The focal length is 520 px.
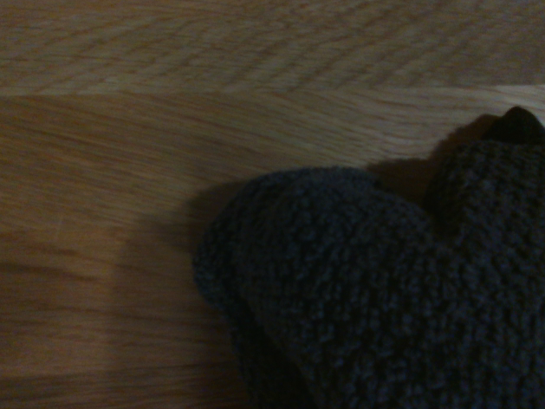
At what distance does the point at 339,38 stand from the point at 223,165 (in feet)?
0.218

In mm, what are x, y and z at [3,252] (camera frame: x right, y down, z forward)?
(-92, 16, 182)

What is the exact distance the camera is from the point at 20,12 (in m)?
0.193

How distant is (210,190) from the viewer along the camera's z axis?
7.48 inches

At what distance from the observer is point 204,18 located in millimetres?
198

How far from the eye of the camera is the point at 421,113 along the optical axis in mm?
199

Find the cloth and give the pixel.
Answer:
(369, 291)

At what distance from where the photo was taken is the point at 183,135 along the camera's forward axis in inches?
7.54

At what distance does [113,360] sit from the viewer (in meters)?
0.181

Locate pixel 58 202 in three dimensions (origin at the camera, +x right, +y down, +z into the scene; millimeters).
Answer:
(-75, -1, 186)

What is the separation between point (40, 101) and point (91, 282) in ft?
0.220

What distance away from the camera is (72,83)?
0.191 metres

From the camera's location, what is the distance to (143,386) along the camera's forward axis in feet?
0.592

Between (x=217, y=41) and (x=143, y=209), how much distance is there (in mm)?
68

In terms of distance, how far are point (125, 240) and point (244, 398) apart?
0.069 meters
